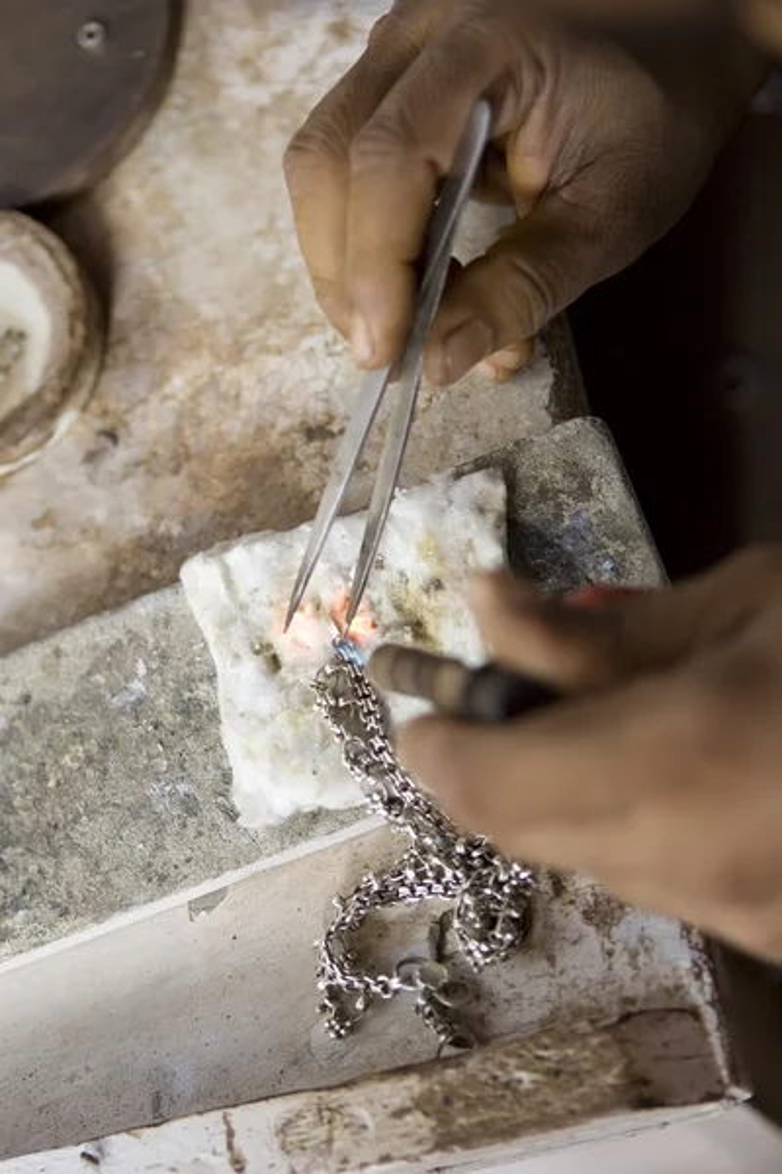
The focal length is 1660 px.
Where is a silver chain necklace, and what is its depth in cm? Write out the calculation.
Position in the image: (411, 875)
Endpoints: (348, 640), (454, 1043)
Apparent size = sqrt((454 - 348)^2 + (1043 - 640)^2) = 417 px
True size: about 12.0 cm
Distance from the camera = focal length * true size / apparent size = 1660 * 12.0 / 417 = 47.8 cm
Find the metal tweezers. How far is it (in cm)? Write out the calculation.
Position in the image: (399, 390)
Endpoints: (286, 629), (485, 104)
Apparent size = sqrt((485 - 286)^2 + (629 - 104)^2) = 561 px
True size: about 15.0 cm
Distance from the camera = focal length * true size / apparent size = 1660 * 15.0 / 561 = 44.4 cm
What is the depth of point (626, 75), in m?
0.473
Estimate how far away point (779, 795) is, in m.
0.298
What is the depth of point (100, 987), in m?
0.542
